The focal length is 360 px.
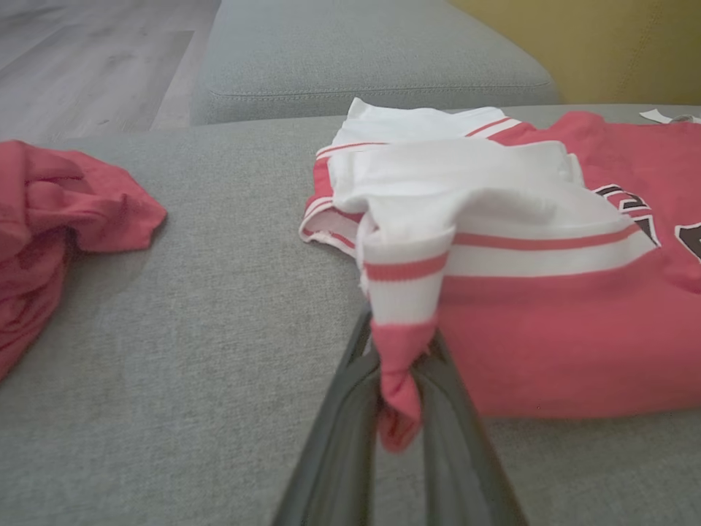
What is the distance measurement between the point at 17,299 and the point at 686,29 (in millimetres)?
716

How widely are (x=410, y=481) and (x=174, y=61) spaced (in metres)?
1.885

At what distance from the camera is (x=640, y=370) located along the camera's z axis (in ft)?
0.357

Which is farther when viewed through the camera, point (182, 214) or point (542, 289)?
point (182, 214)

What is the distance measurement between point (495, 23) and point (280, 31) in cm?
48.4

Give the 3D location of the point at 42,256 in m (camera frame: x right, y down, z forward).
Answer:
(-0.127, -0.003, 0.159)

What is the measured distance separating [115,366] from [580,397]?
17.4 centimetres

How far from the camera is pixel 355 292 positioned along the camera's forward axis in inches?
6.53

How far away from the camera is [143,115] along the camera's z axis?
1.216 metres

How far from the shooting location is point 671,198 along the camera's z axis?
0.658 ft

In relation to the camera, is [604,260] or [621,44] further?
[621,44]

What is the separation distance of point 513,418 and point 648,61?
0.598 metres

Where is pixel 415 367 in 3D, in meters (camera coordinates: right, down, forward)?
(0.015, 0.024, 0.079)

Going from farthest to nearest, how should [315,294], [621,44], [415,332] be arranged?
1. [621,44]
2. [315,294]
3. [415,332]

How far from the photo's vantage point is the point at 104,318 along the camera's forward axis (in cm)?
16.4

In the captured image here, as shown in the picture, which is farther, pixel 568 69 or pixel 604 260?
pixel 568 69

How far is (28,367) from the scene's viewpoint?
0.490 ft

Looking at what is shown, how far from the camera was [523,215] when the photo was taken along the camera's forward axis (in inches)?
4.37

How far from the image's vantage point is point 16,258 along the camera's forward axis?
0.479 ft

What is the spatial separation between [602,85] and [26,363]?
27.65 inches

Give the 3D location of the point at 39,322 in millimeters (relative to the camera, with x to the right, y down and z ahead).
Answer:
(-128, 25, 158)

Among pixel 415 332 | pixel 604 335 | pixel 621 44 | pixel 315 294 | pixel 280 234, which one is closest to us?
pixel 415 332

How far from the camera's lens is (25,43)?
6.071 ft
